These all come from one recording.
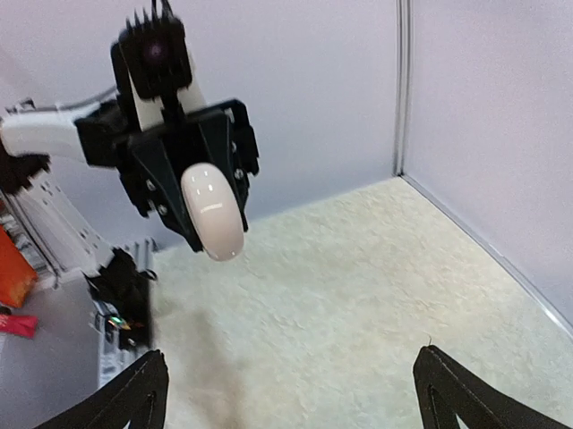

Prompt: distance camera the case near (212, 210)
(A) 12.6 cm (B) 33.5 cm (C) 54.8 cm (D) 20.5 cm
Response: A

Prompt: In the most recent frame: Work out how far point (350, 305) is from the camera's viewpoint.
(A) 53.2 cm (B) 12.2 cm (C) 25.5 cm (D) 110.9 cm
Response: A

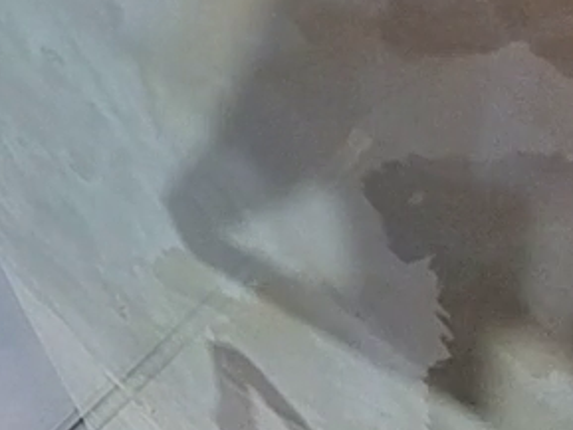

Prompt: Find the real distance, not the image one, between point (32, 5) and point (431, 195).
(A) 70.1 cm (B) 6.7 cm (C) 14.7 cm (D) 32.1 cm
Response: B

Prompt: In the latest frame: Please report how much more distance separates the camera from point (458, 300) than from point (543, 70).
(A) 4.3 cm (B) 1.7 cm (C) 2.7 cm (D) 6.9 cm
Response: C

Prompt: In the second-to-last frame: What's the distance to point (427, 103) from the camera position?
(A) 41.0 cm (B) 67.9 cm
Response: B

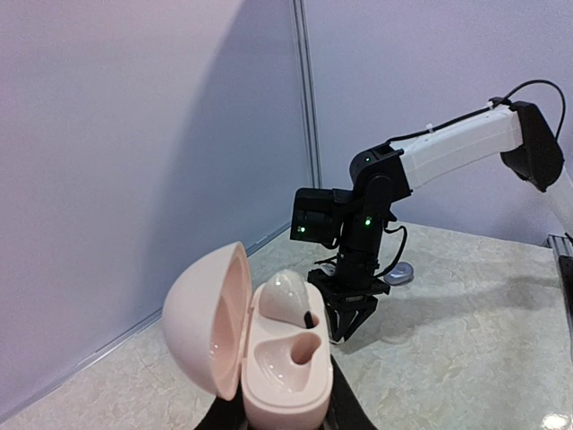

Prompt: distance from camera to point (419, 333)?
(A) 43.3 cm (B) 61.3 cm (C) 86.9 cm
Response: A

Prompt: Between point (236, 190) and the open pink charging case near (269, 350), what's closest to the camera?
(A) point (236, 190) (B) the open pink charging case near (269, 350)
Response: B

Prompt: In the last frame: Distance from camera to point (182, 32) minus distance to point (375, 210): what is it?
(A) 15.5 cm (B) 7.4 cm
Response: A

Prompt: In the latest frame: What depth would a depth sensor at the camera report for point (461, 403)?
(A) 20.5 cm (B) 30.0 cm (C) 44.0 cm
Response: B

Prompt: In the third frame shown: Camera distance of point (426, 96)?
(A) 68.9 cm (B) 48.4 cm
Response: A

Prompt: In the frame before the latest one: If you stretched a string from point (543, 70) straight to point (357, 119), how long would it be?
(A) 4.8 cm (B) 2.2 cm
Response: B

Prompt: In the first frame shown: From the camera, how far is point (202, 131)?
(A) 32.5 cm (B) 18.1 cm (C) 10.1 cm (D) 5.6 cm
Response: B

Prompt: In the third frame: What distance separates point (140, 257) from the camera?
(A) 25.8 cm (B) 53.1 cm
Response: B

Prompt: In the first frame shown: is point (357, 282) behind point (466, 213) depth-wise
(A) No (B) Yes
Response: A

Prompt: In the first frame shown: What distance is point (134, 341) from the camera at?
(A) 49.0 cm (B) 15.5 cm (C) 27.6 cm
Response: A

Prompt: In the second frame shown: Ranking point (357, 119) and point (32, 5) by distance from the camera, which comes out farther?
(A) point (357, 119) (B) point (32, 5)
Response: B

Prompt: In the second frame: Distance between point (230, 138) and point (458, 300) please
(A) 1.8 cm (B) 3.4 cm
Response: B

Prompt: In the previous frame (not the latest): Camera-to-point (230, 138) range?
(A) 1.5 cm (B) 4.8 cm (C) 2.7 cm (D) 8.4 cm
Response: D

